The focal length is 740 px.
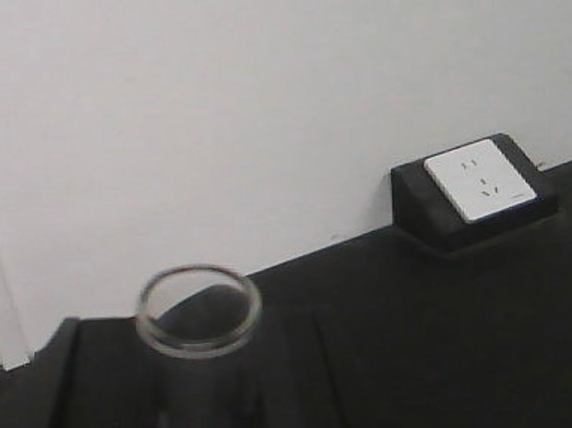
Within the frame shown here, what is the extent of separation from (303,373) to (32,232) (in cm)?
61.5

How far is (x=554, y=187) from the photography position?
0.834 meters

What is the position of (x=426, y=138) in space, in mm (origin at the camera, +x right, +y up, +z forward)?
(153, 84, 841)

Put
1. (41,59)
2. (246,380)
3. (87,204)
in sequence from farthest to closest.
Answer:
1. (87,204)
2. (41,59)
3. (246,380)

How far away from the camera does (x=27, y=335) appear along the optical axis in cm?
70.2

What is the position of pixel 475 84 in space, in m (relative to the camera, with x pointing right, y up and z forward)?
(0.207, 0.144, 0.846)

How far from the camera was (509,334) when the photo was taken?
26.27 inches

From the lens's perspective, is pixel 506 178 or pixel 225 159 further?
pixel 506 178

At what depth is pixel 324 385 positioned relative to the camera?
0.100m

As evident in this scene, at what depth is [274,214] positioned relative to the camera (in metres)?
0.786

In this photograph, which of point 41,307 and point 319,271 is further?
point 319,271

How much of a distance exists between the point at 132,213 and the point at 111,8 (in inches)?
7.75

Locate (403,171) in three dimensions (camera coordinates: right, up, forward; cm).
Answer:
(12.7, 4.7, 82.5)

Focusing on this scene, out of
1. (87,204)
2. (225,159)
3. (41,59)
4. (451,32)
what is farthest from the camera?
(451,32)

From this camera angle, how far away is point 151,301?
9.9cm

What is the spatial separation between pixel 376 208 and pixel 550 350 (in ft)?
0.845

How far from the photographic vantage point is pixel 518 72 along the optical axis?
86.8 cm

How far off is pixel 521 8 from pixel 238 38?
33.3 centimetres

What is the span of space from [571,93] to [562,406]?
0.451 metres

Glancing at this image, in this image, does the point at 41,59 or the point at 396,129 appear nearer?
the point at 41,59

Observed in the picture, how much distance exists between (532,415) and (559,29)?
0.476m

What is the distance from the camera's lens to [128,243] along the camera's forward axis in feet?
2.360

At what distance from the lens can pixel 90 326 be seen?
11.2 cm
